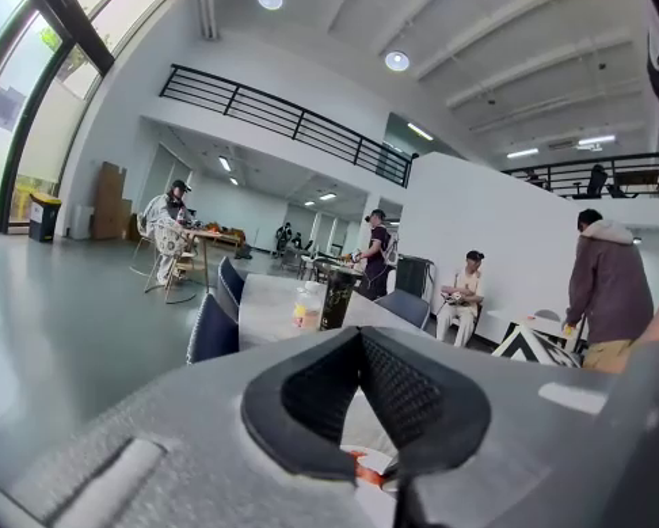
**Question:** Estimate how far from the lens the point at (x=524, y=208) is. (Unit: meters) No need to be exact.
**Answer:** 2.0

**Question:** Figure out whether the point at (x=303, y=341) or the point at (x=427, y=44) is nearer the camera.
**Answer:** point at (x=303, y=341)

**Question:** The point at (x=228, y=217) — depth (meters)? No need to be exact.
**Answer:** 6.3

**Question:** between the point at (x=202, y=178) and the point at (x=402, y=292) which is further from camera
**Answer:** point at (x=202, y=178)

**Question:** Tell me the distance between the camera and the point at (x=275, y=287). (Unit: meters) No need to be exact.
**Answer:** 1.0

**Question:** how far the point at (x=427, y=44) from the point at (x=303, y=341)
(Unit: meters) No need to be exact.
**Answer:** 5.7

